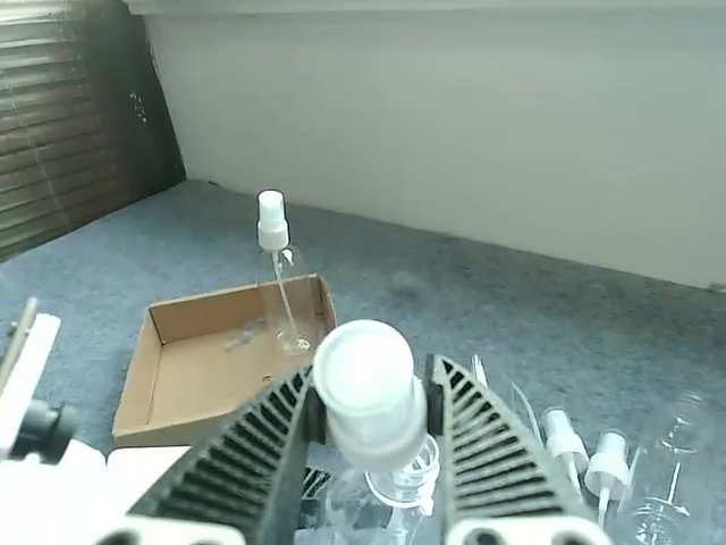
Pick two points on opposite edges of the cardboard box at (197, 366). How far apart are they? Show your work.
Physical size ≈ 11.7 cm
Endpoints: (128, 374), (282, 358)
Size in the image = √((282 - 128)² + (374 - 358)²) = 155 px
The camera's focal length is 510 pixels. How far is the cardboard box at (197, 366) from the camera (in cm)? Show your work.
Distance from the camera = focal length × physical size / size in the image = 510 × 11.7 / 155 = 38.5 cm
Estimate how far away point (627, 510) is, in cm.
29.8
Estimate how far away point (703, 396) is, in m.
0.363
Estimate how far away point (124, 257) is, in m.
0.612
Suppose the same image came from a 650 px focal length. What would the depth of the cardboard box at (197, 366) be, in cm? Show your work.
Distance from the camera = focal length × physical size / size in the image = 650 × 11.7 / 155 = 49.1 cm
